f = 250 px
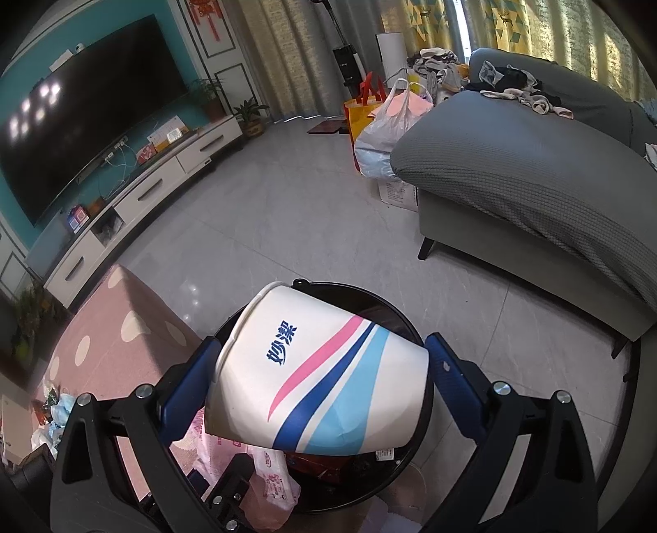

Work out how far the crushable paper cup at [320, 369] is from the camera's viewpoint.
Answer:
approx. 0.093 m
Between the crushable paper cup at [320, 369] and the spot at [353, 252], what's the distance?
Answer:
approx. 0.781 m
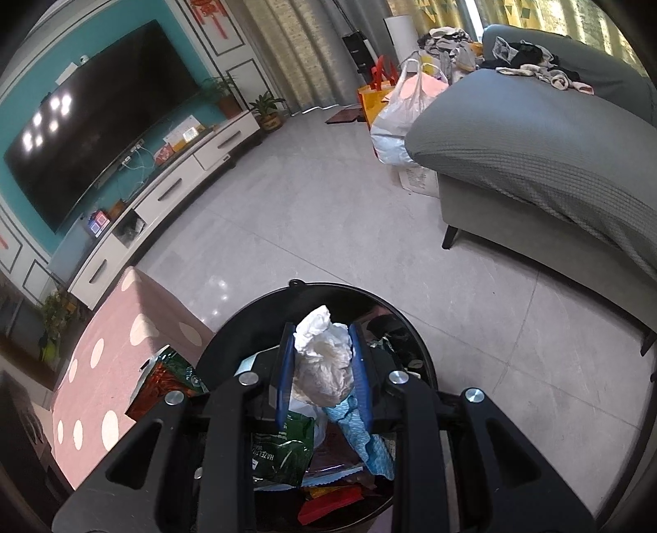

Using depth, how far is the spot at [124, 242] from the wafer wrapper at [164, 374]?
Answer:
approx. 1.951 m
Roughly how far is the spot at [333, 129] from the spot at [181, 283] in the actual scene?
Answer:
approx. 1.389 m
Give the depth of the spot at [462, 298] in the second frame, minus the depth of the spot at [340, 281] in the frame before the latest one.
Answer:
-0.208 m
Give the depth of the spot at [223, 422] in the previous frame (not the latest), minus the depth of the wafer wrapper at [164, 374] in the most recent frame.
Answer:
-0.040 m
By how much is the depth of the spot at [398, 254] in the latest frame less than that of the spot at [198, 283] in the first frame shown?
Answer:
0.221 m
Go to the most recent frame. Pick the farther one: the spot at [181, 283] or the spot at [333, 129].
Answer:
the spot at [333, 129]
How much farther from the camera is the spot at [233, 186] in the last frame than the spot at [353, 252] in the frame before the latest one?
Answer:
0.732 m
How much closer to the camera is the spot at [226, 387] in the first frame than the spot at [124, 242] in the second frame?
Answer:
1.349 m
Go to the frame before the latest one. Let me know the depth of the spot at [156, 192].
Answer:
approx. 1.504 m
